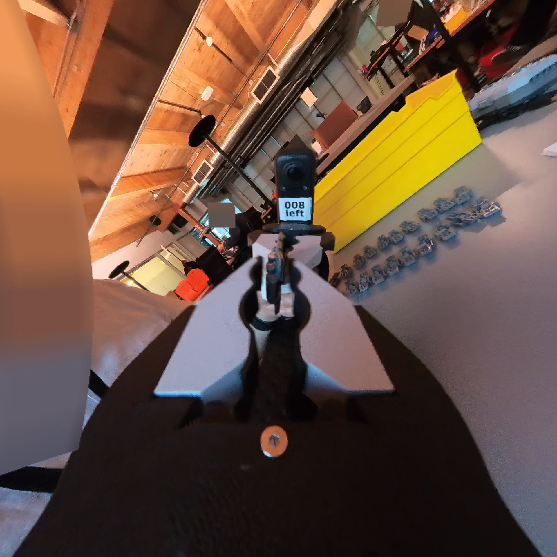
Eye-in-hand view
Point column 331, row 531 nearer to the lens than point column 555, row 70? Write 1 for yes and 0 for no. 1
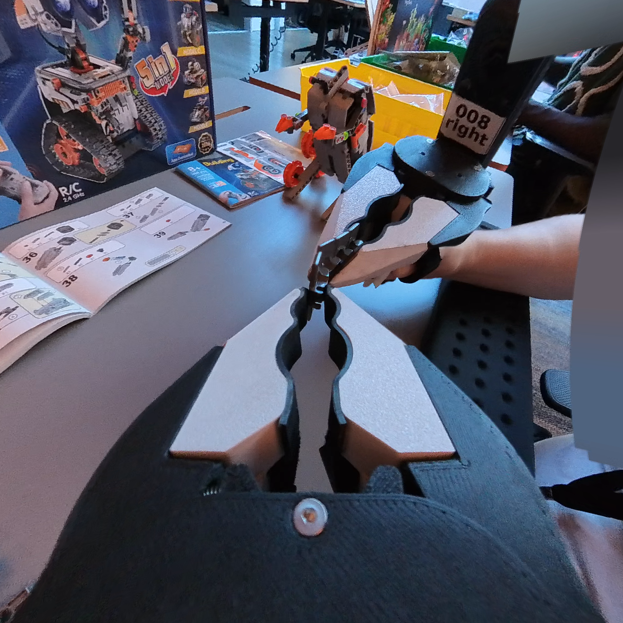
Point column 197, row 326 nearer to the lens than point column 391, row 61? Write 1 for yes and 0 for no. 1
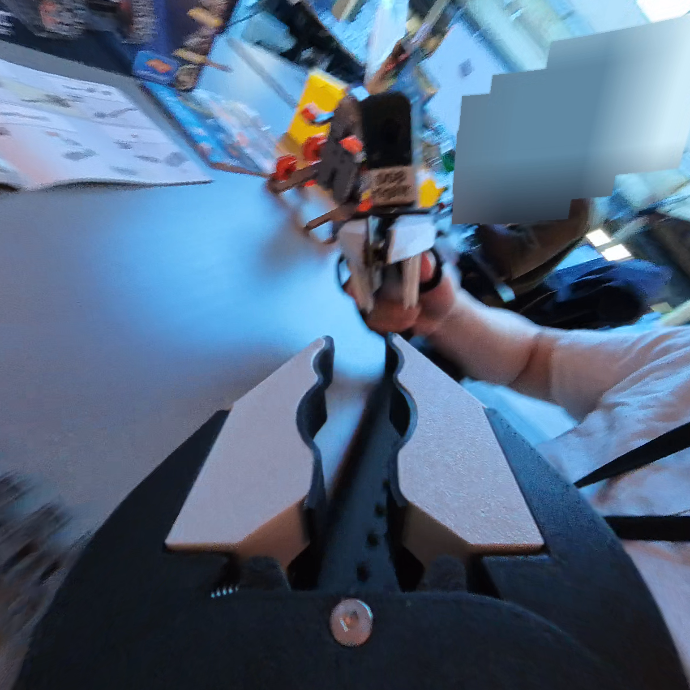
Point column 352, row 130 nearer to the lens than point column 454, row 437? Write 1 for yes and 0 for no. 0
